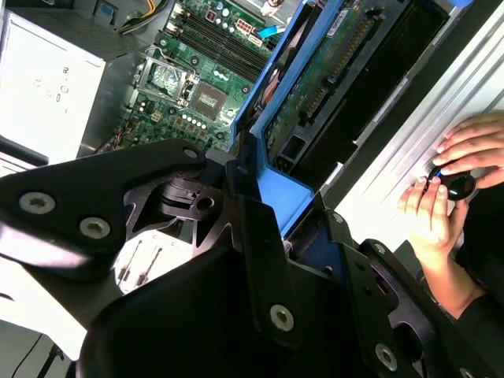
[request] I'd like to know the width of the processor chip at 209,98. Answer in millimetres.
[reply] Roughly 40 mm.
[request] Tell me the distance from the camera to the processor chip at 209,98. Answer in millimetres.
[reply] Roughly 422 mm.
